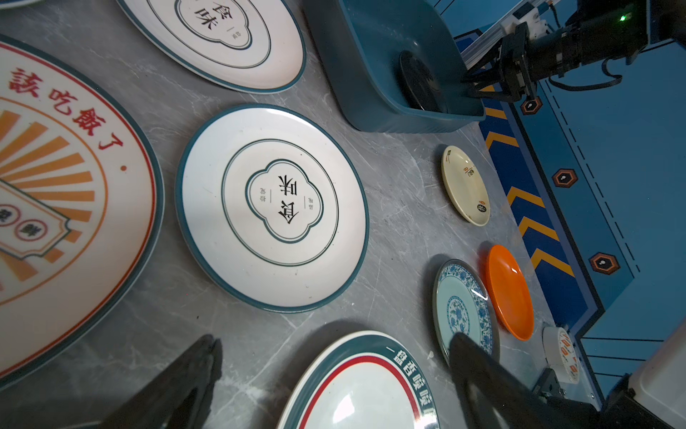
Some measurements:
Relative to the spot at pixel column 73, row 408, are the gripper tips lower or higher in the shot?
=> In the shot, the gripper tips appear higher than the spot at pixel column 73, row 408.
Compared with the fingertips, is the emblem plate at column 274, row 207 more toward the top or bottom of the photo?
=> The emblem plate at column 274, row 207 is closer to the top edge than the fingertips.
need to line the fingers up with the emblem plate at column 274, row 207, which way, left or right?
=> Left, as far as I can tell.
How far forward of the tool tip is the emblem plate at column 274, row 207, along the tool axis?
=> It's 5.5 inches.
